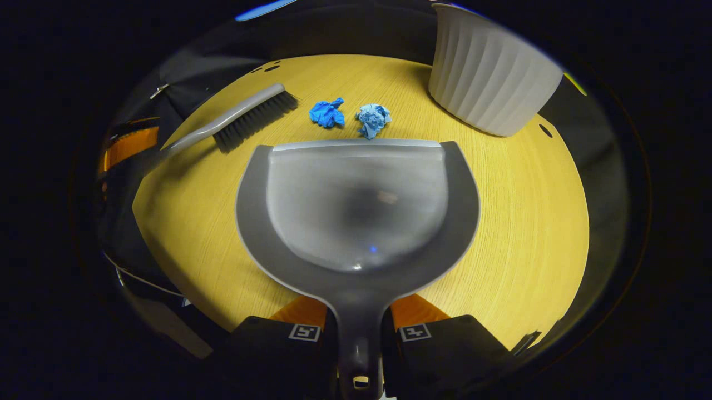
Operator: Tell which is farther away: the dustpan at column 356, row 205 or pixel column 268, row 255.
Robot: the dustpan at column 356, row 205
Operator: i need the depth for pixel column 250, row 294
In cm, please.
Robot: 14.2 cm
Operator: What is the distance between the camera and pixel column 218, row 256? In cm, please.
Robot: 15.5 cm
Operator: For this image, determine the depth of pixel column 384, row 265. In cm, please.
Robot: 14.5 cm
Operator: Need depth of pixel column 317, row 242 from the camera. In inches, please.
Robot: 6.1 in
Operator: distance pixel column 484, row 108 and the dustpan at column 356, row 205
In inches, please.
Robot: 9.2 in
